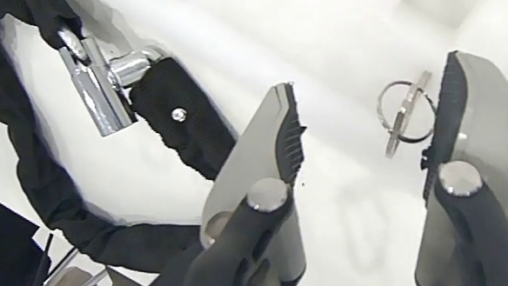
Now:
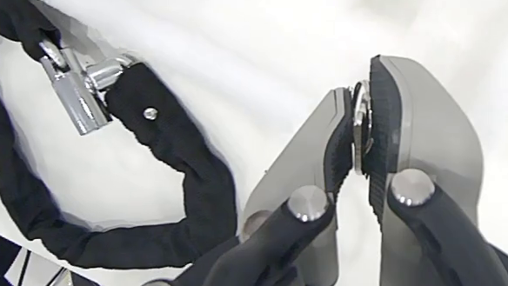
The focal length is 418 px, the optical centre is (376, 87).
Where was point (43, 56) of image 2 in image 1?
[61, 47]
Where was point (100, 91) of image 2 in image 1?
[124, 88]
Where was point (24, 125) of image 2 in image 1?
[46, 112]
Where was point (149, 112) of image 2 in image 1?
[177, 113]
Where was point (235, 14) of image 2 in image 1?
[281, 19]
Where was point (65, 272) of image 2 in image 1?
hidden
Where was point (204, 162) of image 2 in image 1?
hidden
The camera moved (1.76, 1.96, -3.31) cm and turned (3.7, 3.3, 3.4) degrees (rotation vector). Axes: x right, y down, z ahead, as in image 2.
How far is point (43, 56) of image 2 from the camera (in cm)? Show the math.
Same point in image 1: (61, 47)
Lens distortion: too large to triangulate
Depth by eye ≈ 22.3 cm
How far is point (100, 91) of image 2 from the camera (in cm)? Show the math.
Same point in image 1: (124, 88)
Lens distortion: small
Without the rotation = (124, 88) rotated by (-3.7, -3.3, -3.4) degrees = (90, 132)
Disparity in y = 132 - 91 = 41 px
Pixels from centre = 132 - 87 = 45 px
Depth = (focal length * move down - pixels from centre * move ahead) / disparity = (418 * 1.96 - 45 * (-3.31)) / 41 = (819.28 - (-148.95)) / 41 = 968.23 / 41 = 23.6 cm
